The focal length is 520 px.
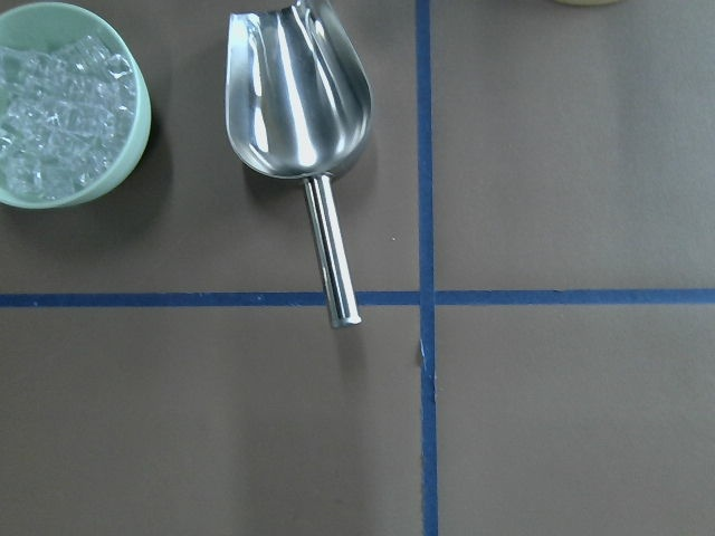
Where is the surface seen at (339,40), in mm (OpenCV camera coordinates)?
(-13, -152, 348)

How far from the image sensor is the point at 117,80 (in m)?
0.348

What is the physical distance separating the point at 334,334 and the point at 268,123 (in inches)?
6.01

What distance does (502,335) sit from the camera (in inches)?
13.90

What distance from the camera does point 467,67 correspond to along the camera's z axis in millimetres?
367

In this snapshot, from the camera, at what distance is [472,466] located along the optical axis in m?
0.349

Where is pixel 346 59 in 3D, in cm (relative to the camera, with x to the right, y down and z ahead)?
(-0.8, -13.7, 34.3)

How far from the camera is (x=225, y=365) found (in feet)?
1.208

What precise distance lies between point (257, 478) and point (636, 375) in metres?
0.267

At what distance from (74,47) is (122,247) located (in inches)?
5.56

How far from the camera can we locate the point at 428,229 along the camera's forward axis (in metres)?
0.362

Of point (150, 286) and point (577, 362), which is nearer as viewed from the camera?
point (577, 362)

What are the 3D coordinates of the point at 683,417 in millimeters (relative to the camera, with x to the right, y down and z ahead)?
(214, 100, 340)

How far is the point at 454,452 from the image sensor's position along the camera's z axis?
0.350 m

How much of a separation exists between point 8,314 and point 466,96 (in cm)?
37.3

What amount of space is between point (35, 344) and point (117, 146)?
16.3cm

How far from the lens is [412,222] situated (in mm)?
363

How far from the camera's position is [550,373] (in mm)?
349

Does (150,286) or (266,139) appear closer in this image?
(266,139)

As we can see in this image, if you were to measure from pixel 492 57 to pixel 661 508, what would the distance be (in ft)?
1.068
